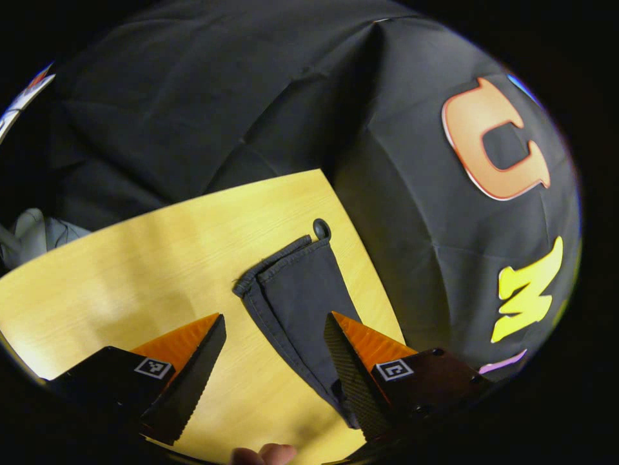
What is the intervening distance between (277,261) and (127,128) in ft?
1.88

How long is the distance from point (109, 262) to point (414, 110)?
589 mm

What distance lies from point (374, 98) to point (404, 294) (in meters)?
0.56

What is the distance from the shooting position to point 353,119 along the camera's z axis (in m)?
0.42

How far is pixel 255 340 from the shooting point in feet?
0.75

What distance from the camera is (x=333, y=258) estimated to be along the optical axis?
1.293ft

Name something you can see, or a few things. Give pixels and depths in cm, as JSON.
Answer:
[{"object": "table", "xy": [127, 259], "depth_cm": 15.5}, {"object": "cuffs", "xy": [283, 268], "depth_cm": 29.6}]

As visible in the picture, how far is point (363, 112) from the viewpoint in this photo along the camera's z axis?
389mm

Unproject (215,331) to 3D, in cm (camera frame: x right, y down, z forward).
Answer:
(-5.9, 7.4, 10.9)

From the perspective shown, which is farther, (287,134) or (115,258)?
(287,134)

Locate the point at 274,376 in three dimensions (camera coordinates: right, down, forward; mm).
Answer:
(-40, 228, 219)

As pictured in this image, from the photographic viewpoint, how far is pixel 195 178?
0.58 metres

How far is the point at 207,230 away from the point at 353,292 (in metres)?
0.33

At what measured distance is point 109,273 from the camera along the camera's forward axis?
0.436 ft

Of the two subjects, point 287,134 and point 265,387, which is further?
point 287,134

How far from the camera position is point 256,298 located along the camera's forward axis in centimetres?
25.2

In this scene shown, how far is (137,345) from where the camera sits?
4.87 inches

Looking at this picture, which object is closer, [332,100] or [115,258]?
[115,258]
